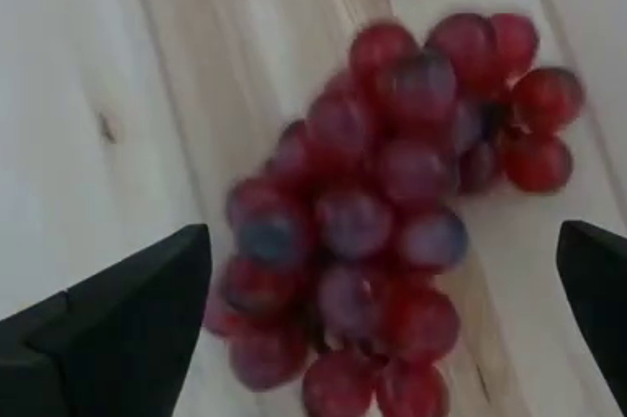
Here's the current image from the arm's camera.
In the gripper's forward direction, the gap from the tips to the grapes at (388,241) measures 12mm.
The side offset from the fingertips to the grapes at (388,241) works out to 2mm to the right.
